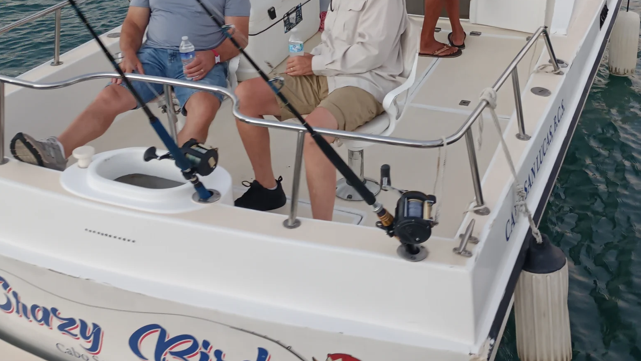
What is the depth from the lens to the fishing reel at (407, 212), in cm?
218.0
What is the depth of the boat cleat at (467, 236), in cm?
232.1
